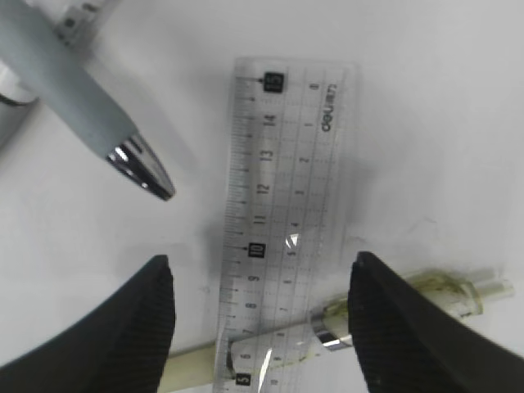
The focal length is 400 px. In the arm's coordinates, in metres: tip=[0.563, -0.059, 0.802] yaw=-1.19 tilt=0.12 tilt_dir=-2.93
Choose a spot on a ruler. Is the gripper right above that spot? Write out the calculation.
Ruler: pixel (282, 222)
Spot straight below the gripper: (259, 250)
Gap right in the picture ≈ 0.007 m
Gap up in the picture ≈ 0.010 m
Picture right, in the arm's axes = (cos(yaw), sin(yaw)) = (cos(-1.19), sin(-1.19)) = (0.372, -0.928)
Picture up, in the arm's axes = (-sin(yaw), cos(yaw)) = (0.928, 0.372)
Move = gap right * picture right + gap up * picture up = 0.007 * (0.372, -0.928) + 0.010 * (0.928, 0.372) = (0.012, -0.003) m
Goal = tip + move = (0.563, -0.059) + (0.012, -0.003) = (0.575, -0.062) m
Distance to move = sqrt(0.012^2 + (-0.003)^2) = 0.012 m
Lined up (within 0.02 m)? 0.012 < 0.02, so yes
